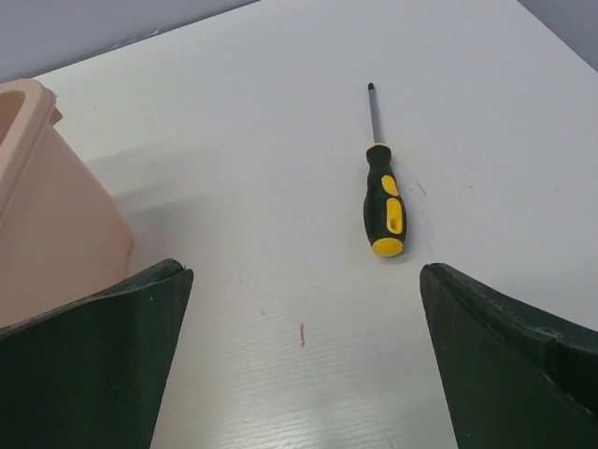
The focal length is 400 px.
distance camera to point (x=239, y=282): 30.3 cm.
range to point (x=88, y=329): 8.6 cm.
true distance point (x=239, y=282) to point (x=238, y=229): 4.9 cm.
point (x=464, y=140) camera range: 32.8 cm.
3D distance between point (x=68, y=365) and point (x=310, y=359): 19.6 cm.
